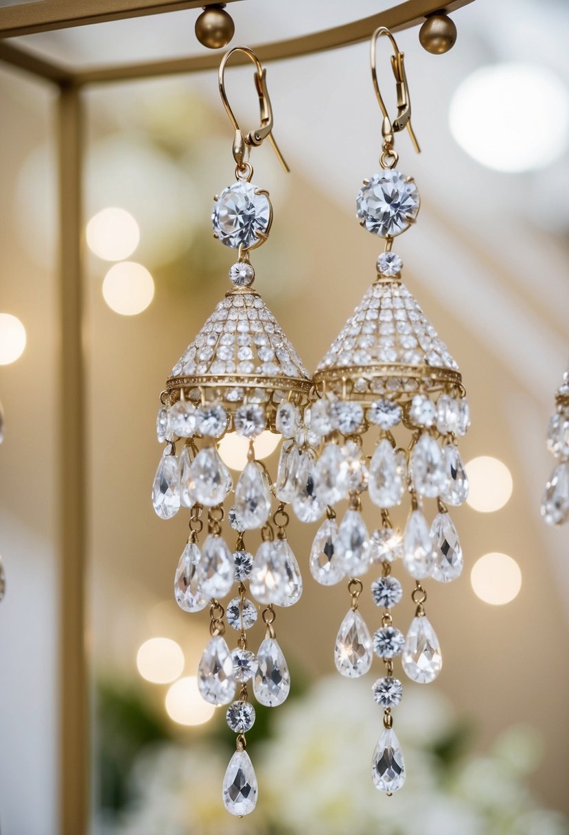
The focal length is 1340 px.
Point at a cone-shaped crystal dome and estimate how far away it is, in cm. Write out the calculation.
Location: (386, 347)
Opposite edges: (324, 356), (440, 340)
Size in the image = √((440 − 324)² + (356 − 340)²) = 117 px
Actual size ≈ 1.4 cm
Distance from the camera = focal length × actual size ÷ size in the image = 1340 × 1.4 ÷ 117 = 16.0 cm
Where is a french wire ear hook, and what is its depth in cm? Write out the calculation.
Location: (399, 88)
Opposite edges: (379, 26), (418, 153)
Size in the image = √((418 − 379)² + (153 − 26)²) = 133 px
Actual size ≈ 1.6 cm
Distance from the camera = focal length × actual size ÷ size in the image = 1340 × 1.6 ÷ 133 = 16.1 cm
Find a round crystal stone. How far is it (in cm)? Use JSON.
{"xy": [388, 203], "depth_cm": 16.0}
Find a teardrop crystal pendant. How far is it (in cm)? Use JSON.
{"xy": [217, 673], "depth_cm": 15.9}
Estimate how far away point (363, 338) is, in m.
0.158
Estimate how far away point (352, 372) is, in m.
0.155
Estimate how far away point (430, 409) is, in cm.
15.2
